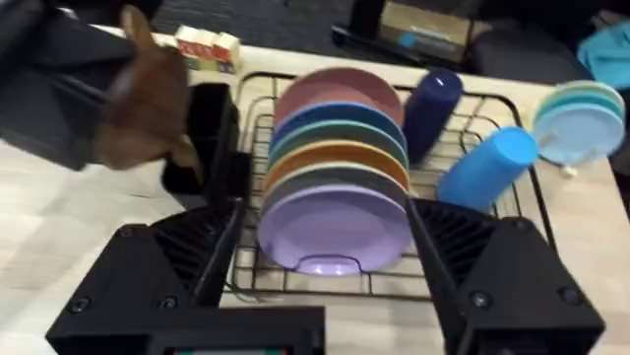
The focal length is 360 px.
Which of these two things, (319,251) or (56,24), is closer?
(56,24)

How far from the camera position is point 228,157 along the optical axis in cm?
45.2

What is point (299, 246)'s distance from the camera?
0.442 meters

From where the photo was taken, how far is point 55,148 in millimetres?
210

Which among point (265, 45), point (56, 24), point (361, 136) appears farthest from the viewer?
point (265, 45)

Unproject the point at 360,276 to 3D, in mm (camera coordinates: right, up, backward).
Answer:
(55, -139, -480)

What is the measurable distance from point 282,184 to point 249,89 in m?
0.294

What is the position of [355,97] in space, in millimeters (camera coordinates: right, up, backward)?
(49, 100, -478)

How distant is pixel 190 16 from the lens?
1916 millimetres

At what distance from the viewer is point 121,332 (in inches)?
4.12

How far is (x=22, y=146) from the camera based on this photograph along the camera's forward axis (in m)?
0.226

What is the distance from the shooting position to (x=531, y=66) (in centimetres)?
132.0

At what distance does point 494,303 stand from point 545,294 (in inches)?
0.68

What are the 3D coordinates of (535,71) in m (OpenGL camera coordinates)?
(0.789, 0.368, -1.309)

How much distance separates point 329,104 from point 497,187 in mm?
232

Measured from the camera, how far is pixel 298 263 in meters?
0.451

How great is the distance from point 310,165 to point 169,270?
0.826 ft

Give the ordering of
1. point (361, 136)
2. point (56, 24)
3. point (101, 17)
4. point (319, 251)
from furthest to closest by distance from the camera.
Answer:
point (101, 17)
point (319, 251)
point (361, 136)
point (56, 24)

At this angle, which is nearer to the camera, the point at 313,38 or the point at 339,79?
the point at 339,79

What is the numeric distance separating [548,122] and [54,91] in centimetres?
60.5

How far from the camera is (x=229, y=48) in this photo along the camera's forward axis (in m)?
0.577

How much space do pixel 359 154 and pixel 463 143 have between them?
0.295 metres

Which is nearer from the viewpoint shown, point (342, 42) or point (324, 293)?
point (324, 293)
